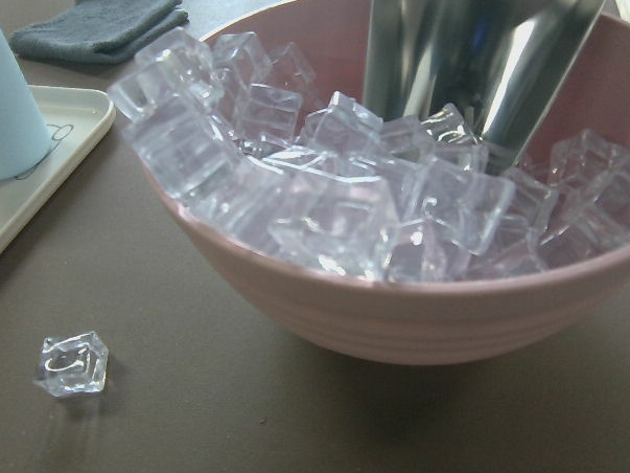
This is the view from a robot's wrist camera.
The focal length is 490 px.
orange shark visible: nope
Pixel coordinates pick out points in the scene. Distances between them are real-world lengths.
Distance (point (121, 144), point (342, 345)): 0.260 metres
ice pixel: (328, 206)
